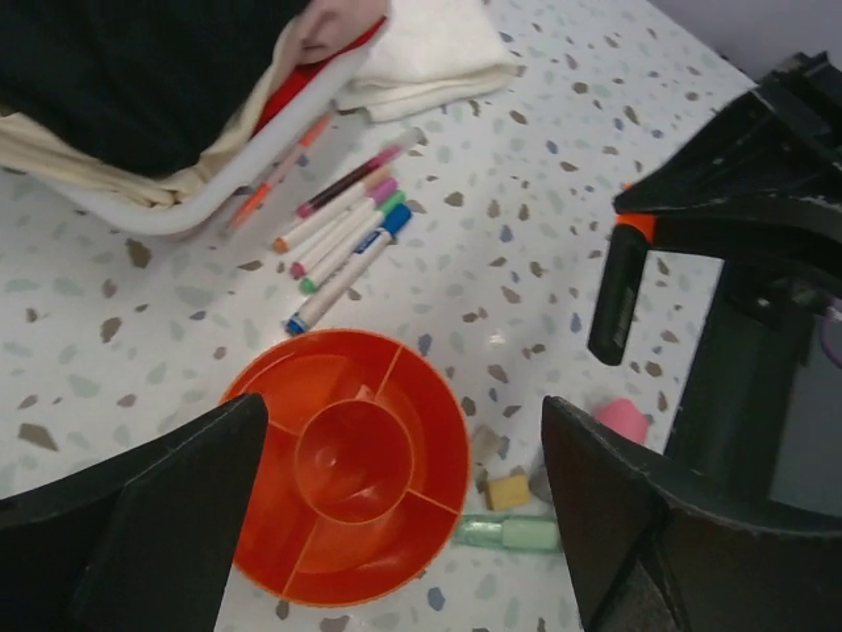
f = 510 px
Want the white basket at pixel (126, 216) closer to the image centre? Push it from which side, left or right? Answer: left
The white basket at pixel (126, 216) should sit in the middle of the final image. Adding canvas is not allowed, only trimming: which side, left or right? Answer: right
